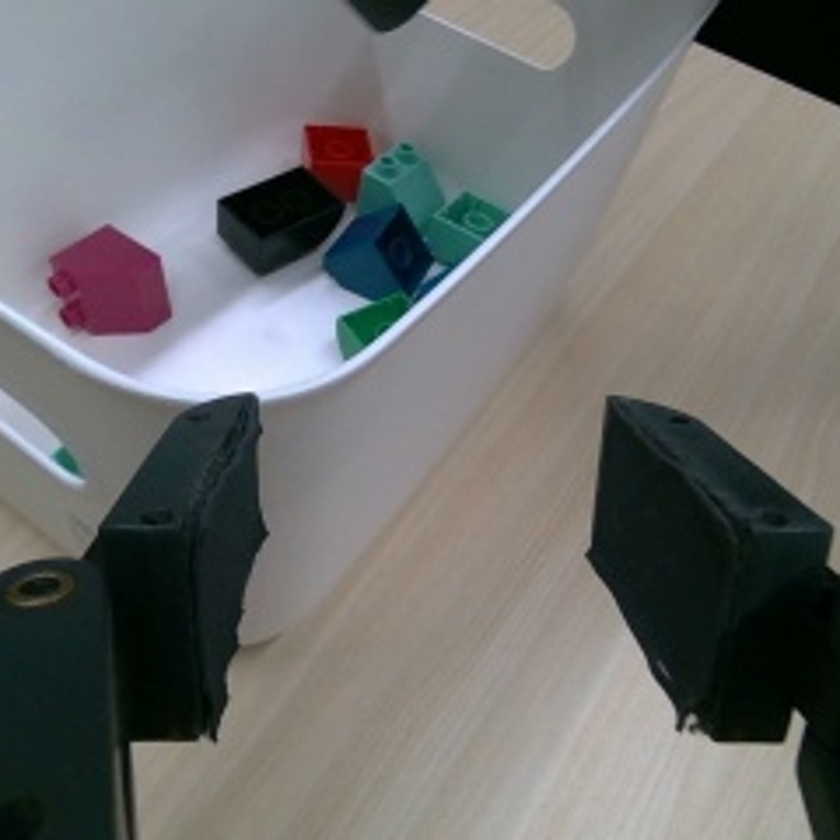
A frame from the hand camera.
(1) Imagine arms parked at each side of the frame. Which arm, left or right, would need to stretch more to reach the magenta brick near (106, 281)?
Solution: right
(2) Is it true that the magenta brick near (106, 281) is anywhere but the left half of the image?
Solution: no
